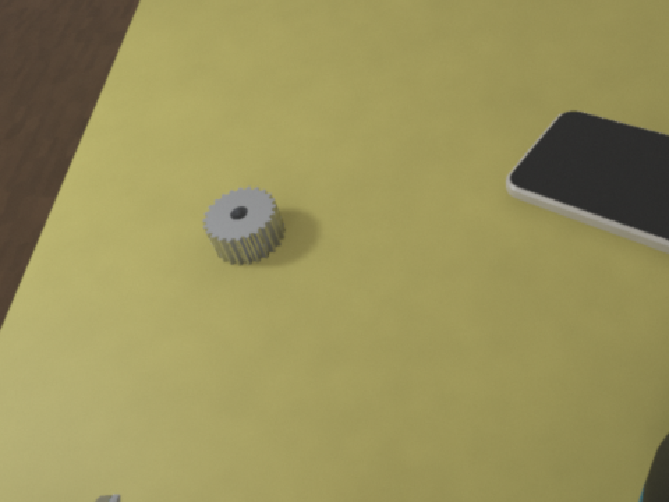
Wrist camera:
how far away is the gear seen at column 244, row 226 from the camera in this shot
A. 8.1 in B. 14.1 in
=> B
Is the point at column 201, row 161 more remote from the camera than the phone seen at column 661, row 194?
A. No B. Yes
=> B
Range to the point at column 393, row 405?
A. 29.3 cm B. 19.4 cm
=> A
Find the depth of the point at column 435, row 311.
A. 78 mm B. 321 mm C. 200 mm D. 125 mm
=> B
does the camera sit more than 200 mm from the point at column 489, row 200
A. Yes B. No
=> A
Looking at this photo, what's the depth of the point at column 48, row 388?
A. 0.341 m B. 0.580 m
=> A
